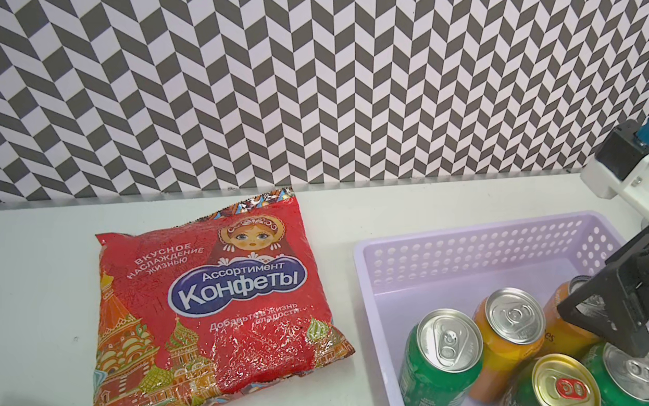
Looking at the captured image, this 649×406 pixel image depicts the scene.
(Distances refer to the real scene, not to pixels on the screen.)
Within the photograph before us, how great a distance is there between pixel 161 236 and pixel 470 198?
440 mm

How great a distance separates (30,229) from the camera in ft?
1.76

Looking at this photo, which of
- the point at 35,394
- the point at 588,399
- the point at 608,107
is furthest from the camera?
the point at 608,107

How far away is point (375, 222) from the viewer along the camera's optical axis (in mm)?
523

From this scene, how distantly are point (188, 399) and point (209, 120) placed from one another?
1.087 feet

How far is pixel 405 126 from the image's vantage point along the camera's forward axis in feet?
1.82

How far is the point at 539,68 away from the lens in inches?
20.58

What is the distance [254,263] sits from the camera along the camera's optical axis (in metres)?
0.40

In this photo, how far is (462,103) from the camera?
543 millimetres

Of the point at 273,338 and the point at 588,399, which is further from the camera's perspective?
the point at 273,338

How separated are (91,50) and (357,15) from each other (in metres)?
0.29

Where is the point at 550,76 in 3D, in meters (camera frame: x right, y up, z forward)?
(0.368, 0.196, 0.533)

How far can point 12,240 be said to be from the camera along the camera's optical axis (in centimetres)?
52.2

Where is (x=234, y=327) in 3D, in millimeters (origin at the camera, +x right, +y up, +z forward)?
(-81, -112, 350)

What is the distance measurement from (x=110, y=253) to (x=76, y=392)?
5.00 inches

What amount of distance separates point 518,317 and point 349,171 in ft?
1.22

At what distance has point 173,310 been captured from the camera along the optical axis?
364 mm

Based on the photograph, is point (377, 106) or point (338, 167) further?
point (338, 167)

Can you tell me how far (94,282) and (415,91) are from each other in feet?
1.51

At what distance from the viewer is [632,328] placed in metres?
0.20

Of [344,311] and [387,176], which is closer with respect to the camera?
[344,311]

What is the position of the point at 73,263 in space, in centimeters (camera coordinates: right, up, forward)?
(-28.0, -7.3, 49.2)

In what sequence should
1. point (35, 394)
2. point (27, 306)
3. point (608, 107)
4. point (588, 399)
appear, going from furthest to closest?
point (608, 107), point (27, 306), point (35, 394), point (588, 399)
